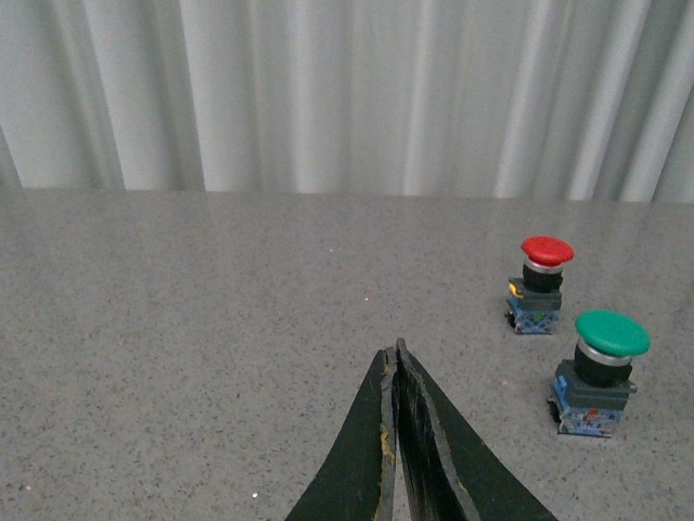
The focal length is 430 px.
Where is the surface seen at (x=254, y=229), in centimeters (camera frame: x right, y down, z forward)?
(-11.7, -4.7, 54.7)

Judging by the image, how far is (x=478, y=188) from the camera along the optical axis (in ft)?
2.179

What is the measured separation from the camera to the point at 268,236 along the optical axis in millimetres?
531

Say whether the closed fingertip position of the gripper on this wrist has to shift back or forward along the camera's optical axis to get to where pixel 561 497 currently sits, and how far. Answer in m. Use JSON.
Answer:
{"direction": "forward", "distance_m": 0.135}

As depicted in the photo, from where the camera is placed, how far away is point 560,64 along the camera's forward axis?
583 millimetres

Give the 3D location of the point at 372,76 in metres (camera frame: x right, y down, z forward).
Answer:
(0.036, -0.267, 0.605)

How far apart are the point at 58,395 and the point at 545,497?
32.1cm

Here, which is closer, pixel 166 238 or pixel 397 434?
pixel 397 434

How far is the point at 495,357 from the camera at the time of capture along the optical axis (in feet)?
1.110

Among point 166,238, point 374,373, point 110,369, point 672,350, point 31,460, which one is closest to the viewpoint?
point 374,373

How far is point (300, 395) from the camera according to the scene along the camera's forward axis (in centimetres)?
30.2

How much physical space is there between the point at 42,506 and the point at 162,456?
6.1 cm

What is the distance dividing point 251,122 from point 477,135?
13.23 inches

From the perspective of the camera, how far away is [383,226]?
1.841ft

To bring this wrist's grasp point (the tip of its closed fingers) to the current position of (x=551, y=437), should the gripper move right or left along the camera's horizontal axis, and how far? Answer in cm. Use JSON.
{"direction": "right", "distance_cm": 12.0}

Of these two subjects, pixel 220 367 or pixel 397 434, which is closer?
pixel 397 434

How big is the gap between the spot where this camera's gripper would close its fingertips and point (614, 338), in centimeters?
19.5

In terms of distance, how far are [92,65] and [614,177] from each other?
788 mm

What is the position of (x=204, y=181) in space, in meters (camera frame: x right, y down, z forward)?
(-0.221, -0.132, 0.670)

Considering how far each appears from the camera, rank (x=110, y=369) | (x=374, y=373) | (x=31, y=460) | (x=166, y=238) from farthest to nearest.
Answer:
(x=166, y=238)
(x=110, y=369)
(x=31, y=460)
(x=374, y=373)

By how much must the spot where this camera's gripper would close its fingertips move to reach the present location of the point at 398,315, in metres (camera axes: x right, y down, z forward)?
(0.036, 0.025, 0.285)

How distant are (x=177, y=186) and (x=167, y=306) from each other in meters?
0.371

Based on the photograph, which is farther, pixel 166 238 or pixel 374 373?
pixel 166 238

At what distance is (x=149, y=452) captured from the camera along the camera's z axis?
10.26 inches

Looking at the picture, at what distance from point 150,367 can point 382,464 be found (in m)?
0.307

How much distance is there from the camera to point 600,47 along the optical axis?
567mm

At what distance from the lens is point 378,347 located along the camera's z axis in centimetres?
34.8
